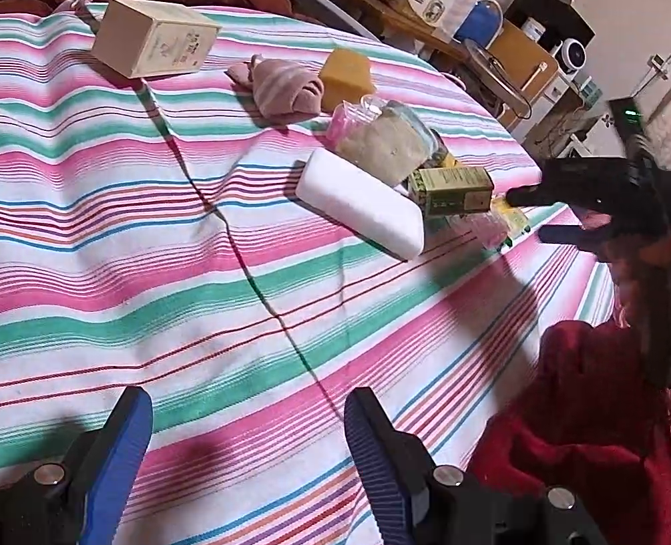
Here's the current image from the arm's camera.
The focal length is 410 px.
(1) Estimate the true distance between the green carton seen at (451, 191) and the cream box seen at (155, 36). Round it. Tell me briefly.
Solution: Around 10 inches.
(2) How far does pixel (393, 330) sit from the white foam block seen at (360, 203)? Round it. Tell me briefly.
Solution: I get 3 inches.
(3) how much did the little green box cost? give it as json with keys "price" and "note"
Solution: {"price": null, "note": "can't tell the price from the photo"}
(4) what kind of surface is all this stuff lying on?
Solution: It's lying on a white cloth with pink, green, blue and red stripes.
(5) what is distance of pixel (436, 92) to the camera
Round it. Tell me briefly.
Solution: 27 inches or so.
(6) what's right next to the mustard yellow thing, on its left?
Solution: a bundled-up pinkish cloth
